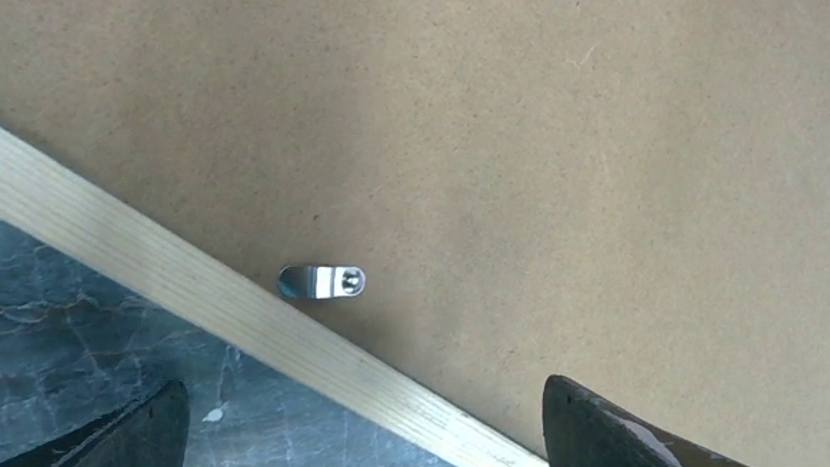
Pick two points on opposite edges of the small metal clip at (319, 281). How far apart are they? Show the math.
True span ≈ 2.3 cm
Edges: (279, 284), (366, 279)
Span in the image = √((366 − 279)² + (284 − 279)²) = 87 px
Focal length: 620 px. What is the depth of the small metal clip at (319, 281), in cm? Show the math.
Depth = focal length × true span ÷ span in the image = 620 × 2.3 ÷ 87 = 16.4 cm
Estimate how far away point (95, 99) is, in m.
0.131
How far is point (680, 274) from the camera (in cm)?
21.1
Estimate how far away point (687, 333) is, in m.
0.219
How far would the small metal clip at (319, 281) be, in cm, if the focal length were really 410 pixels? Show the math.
Depth = focal length × true span ÷ span in the image = 410 × 2.3 ÷ 87 = 10.8 cm
